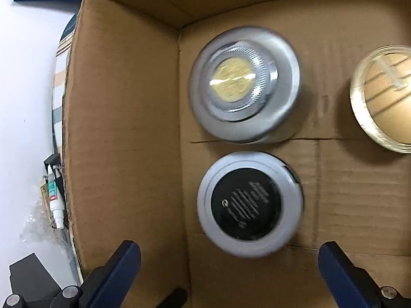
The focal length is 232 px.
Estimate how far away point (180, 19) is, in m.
0.185
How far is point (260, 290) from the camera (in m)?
0.199
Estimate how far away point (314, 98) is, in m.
0.156
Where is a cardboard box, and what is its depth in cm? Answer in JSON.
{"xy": [125, 134], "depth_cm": 16.4}
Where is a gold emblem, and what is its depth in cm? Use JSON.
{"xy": [244, 85], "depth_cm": 11.7}
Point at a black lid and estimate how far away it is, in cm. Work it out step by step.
Position in the image: (249, 203)
Edge pixels: (246, 167), (246, 240)
Apparent size = 240 - 167 = 73 px
Actual size ≈ 5.2 cm
Depth = focal length · actual size / apparent size = 232 · 5.2 / 73 = 16.5 cm
